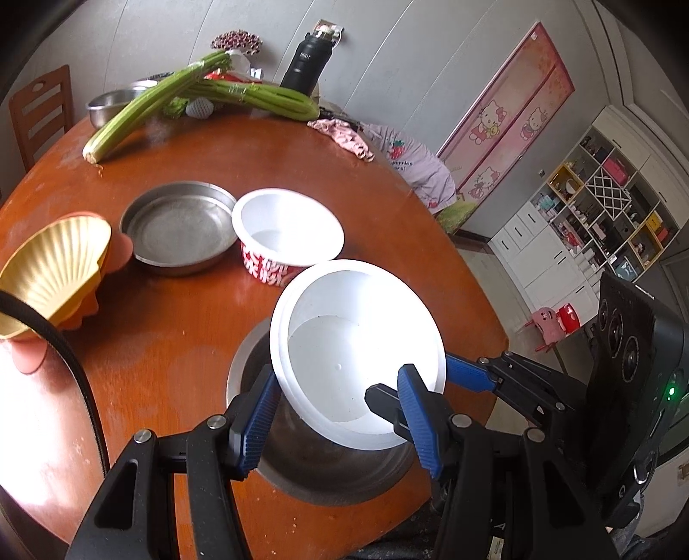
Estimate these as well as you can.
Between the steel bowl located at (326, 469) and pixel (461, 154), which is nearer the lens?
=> the steel bowl located at (326, 469)
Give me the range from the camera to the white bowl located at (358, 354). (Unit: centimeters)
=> about 18.2 cm
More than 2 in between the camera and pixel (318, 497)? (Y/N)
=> Y
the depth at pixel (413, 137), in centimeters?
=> about 133.1 cm
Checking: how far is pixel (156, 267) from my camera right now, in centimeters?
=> about 18.5 cm
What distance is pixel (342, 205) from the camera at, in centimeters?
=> about 39.8 cm
